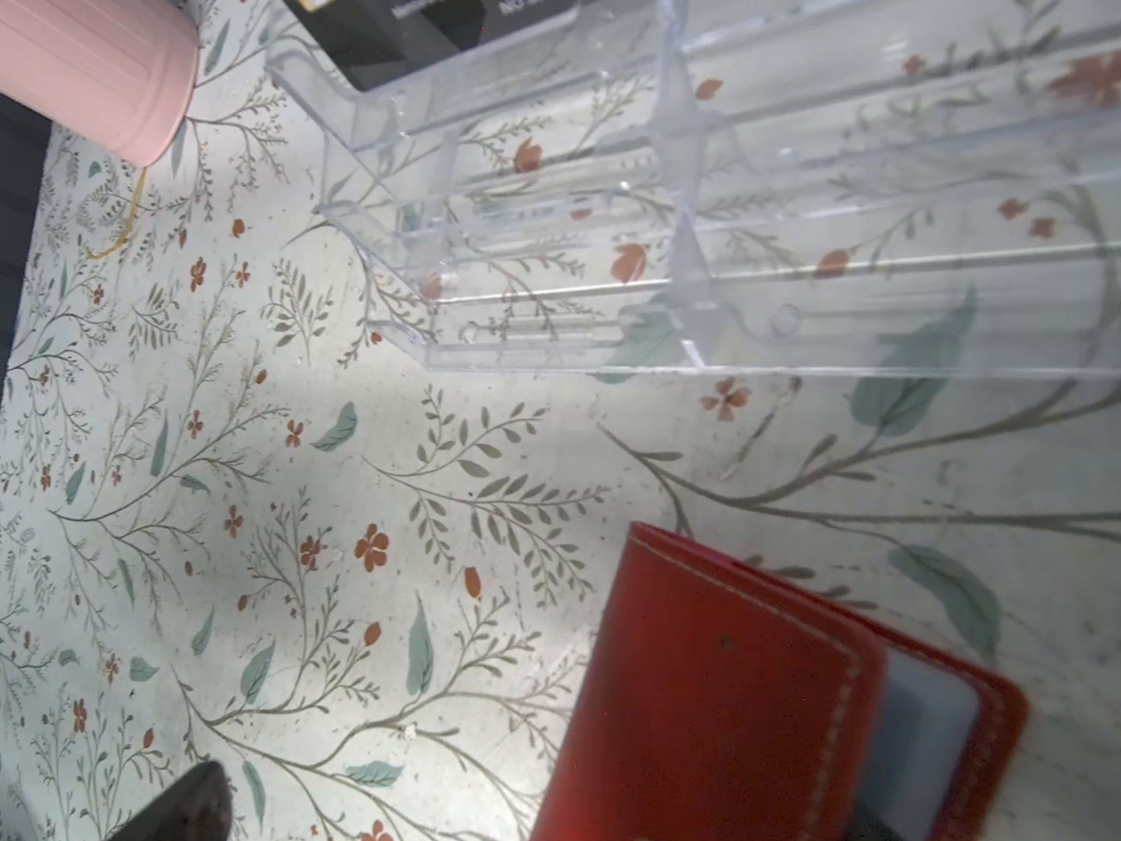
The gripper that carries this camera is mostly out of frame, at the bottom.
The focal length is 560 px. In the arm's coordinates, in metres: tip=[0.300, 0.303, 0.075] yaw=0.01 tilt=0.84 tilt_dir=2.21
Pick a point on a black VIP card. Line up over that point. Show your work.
Black VIP card: at (383, 36)
Going straight down, the gripper lands at: (589, 755)
Gap right in the picture: about -0.039 m
Gap up in the picture: about 0.163 m
Picture right, in the arm's axes = (cos(yaw), sin(yaw)) = (cos(0.01), sin(0.01)) = (1.000, 0.010)
Picture up, in the arm's axes = (-sin(yaw), cos(yaw)) = (-0.010, 1.000)
Move = gap right * picture right + gap up * picture up = -0.039 * (1.000, 0.010) + 0.163 * (-0.010, 1.000) = (-0.041, 0.163) m
New position = tip + move = (0.300, 0.303) + (-0.041, 0.163) = (0.259, 0.466) m
Length of the move = sqrt((-0.041)^2 + 0.163^2) = 0.168 m
Lined up to begin with (within 0.02 m)? 0.168 >= 0.02, so no
